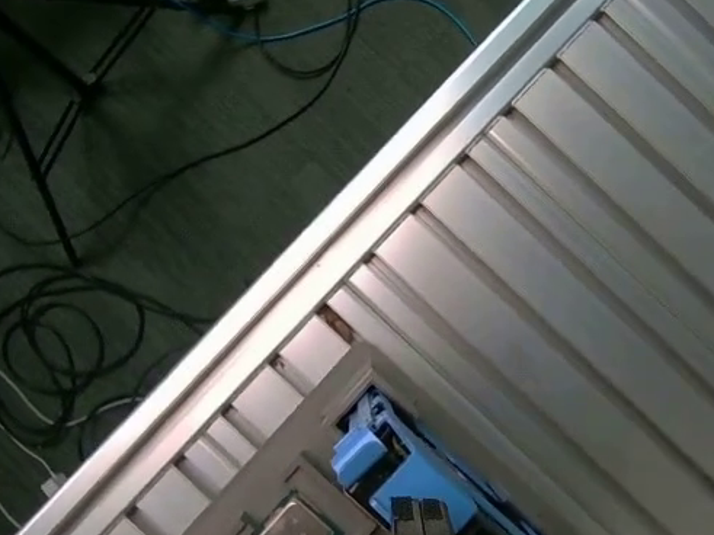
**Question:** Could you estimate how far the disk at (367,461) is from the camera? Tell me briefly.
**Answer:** 17 cm, roughly.

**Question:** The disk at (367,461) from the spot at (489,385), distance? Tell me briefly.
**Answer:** approx 18 cm

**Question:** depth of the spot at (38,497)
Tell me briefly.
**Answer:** The spot at (38,497) sits about 116 cm away.

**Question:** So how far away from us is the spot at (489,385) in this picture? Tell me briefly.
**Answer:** The camera is 33 cm from the spot at (489,385).

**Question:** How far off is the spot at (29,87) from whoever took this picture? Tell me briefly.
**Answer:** The camera is 120 cm from the spot at (29,87).

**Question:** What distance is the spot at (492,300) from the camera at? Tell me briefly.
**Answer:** 33 cm or so.

